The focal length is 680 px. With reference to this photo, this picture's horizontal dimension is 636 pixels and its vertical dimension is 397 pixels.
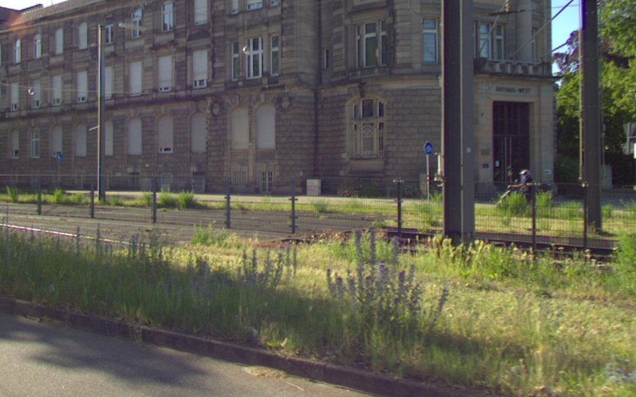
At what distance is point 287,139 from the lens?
4223 centimetres

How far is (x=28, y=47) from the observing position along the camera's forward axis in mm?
59923

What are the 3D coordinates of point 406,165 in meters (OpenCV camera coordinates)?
(4.85, -1.86, 39.76)

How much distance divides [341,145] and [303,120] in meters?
2.78

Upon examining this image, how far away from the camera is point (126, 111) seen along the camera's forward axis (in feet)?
170

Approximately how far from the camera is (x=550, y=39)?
148ft

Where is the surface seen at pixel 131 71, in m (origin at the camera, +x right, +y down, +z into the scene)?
(-14.78, -9.83, 52.18)

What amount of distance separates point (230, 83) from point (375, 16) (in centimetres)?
1074

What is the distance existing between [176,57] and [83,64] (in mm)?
11463

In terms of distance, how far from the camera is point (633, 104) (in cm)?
6754

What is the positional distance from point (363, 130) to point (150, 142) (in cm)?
1795

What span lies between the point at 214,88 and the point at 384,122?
12266mm

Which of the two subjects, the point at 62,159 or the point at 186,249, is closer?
the point at 186,249

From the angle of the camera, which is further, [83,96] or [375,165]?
[83,96]

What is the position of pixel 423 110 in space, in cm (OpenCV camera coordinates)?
(585, -488, 3960)

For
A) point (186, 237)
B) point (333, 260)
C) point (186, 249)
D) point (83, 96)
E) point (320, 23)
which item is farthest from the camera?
point (83, 96)

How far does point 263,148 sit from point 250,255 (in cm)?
3339

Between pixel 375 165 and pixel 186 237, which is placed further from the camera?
pixel 375 165

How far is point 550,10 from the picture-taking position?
4495 cm

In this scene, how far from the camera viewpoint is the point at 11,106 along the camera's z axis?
6189 centimetres

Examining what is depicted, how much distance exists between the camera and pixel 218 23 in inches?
1782

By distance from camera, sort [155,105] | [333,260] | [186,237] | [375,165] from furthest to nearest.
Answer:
[155,105] → [375,165] → [186,237] → [333,260]

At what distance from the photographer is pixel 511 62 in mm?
40429
